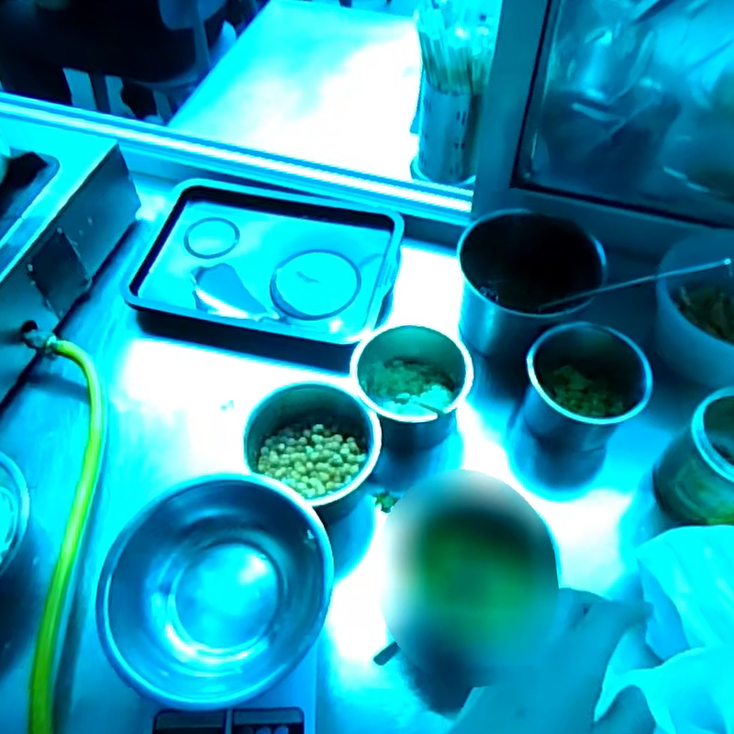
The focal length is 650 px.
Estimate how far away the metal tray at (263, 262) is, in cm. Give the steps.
Edges: (152, 240), (394, 283)
Physical span: about 31.7 cm
Apparent span = sqrt((394 - 152)^2 + (283 - 240)^2) = 246 px
Distance = focal length * physical span / apparent span = 650 * 31.7 / 246 = 83.8 cm
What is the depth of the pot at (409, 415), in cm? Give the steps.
Edges: (400, 325), (400, 494)
Physical span: about 18.2 cm
Apparent span = 494 - 325 = 169 px
Distance = focal length * physical span / apparent span = 650 * 18.2 / 169 = 70.0 cm
